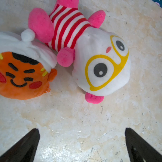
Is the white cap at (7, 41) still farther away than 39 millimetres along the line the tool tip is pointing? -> Yes
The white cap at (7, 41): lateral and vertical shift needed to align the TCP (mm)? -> Shift it 100 millimetres left and 78 millimetres up.
